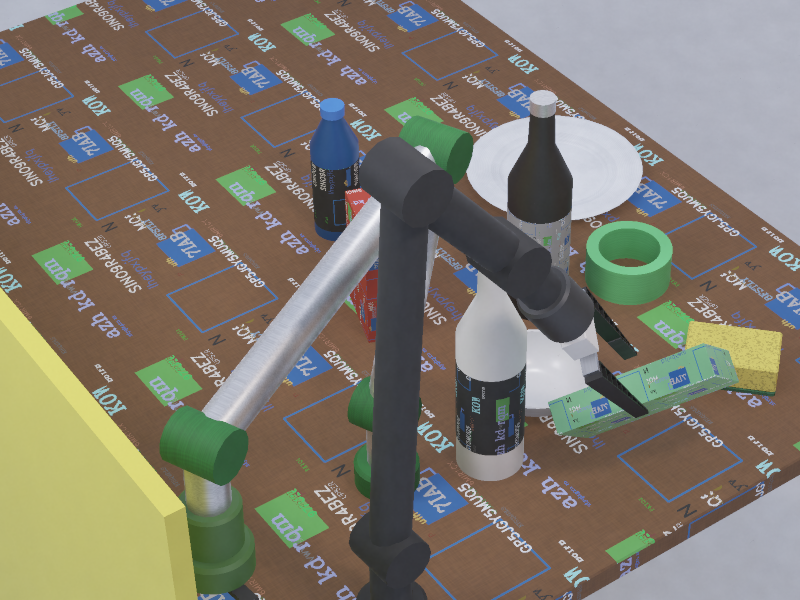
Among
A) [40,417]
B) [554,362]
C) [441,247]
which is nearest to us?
[40,417]

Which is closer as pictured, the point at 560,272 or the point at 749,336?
the point at 560,272

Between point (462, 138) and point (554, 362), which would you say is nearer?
point (462, 138)

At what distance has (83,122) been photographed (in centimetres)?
269.6

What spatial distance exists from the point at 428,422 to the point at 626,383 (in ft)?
0.932

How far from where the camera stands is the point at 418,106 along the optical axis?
8.887 feet

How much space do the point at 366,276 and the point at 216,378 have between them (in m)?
0.215

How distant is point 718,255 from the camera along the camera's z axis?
2.447 meters

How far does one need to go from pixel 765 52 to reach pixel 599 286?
204.7cm

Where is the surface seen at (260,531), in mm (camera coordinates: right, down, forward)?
(-151, 250, 2106)

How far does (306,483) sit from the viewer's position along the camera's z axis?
2.159 m

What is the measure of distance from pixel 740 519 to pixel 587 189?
2.958ft

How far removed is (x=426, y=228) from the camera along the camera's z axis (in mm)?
1680

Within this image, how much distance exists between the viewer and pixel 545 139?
7.256 ft

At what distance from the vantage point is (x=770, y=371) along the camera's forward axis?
2225 mm

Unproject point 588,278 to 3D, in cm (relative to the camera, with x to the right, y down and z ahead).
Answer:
(23.2, -2.6, 239.8)

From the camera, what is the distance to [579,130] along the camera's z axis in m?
2.638
